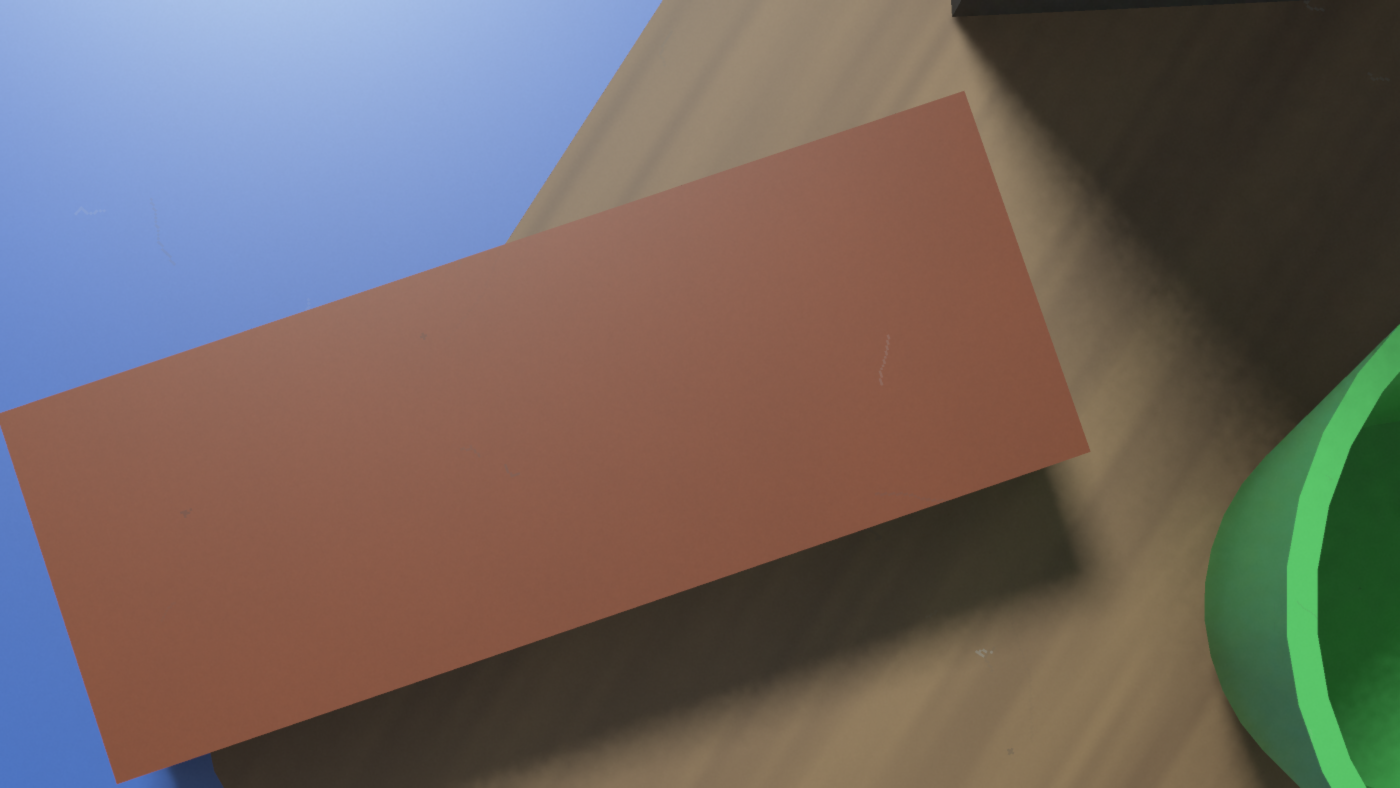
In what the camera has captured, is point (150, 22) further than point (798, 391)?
Yes

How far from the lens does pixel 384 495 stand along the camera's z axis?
329 mm

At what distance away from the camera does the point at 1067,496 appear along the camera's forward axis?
367 mm

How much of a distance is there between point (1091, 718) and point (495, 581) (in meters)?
0.086

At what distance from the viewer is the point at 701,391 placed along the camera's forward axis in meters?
0.331

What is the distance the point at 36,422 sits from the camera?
32.9 centimetres

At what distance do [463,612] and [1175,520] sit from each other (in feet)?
0.324

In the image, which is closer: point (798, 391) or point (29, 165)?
point (798, 391)

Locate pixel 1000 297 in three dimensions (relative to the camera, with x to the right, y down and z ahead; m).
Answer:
(0.036, -0.012, 0.333)

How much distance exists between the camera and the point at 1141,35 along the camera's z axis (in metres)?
0.372

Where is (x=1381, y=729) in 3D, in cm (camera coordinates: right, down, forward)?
(8.8, 4.4, 36.2)

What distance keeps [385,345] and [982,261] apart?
0.235 ft

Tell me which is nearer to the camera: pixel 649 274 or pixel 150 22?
pixel 649 274

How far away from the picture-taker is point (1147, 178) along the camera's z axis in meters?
0.370

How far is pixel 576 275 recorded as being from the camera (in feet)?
1.088

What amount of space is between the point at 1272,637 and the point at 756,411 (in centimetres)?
7.3

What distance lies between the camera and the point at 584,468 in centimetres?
33.0

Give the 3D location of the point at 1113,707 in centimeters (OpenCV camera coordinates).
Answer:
(5.4, 4.1, 36.5)

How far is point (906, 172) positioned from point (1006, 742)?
80mm

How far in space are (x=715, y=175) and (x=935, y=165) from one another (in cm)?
2.6

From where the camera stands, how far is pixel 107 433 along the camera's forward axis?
1.079 ft
